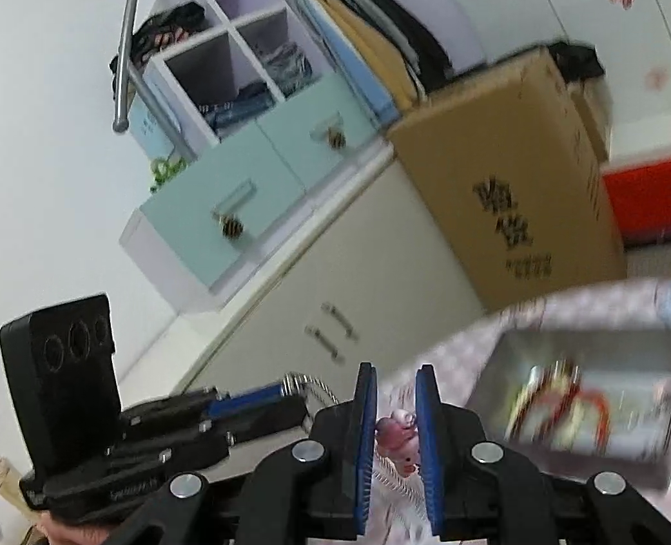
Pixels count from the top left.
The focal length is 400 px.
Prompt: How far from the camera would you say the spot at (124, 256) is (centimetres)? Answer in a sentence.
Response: From where the picture was taken, the spot at (124, 256) is about 108.9 cm away.

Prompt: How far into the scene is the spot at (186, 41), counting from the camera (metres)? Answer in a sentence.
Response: The spot at (186, 41) is at a depth of 0.858 m.

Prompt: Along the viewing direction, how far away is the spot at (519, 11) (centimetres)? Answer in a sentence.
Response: Relative to the camera, the spot at (519, 11) sits at a depth of 111.9 cm.

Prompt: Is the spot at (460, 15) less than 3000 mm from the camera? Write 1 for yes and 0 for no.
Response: 1

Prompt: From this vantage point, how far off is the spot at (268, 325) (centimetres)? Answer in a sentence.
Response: In this image, the depth of the spot at (268, 325) is roughly 81.4 cm.

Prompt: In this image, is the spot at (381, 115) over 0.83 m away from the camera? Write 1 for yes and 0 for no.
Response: 1

